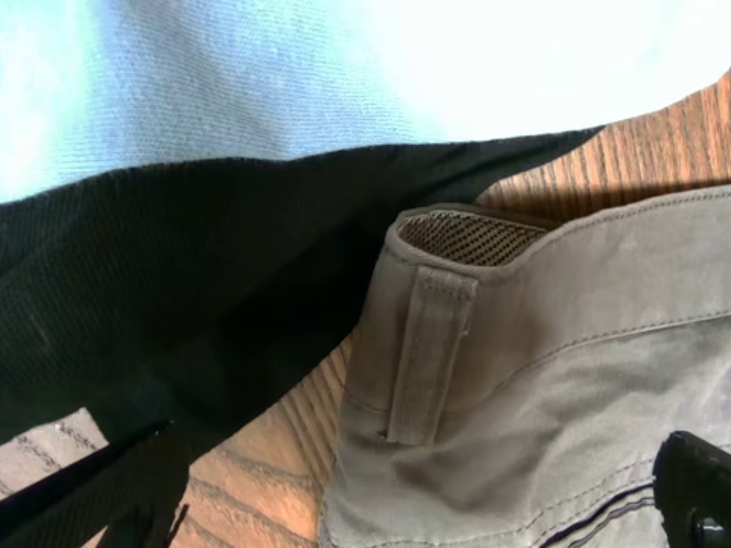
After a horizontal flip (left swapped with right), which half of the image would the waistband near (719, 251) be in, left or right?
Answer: Left
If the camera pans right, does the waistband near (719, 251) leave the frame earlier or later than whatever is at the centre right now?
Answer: Later
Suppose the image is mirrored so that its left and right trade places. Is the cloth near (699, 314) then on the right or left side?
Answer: Left
